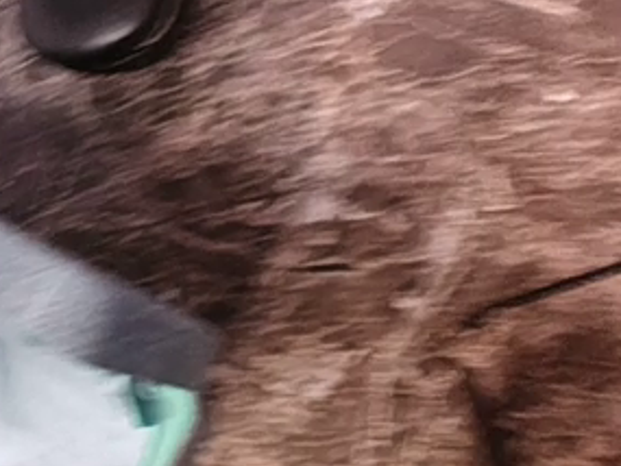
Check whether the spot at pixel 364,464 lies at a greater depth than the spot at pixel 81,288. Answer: yes
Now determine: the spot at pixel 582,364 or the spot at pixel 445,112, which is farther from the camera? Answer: spot at pixel 445,112
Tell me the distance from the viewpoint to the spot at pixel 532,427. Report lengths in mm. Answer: 180
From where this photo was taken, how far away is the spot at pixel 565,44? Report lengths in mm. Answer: 207
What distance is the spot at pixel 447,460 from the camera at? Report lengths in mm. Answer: 184
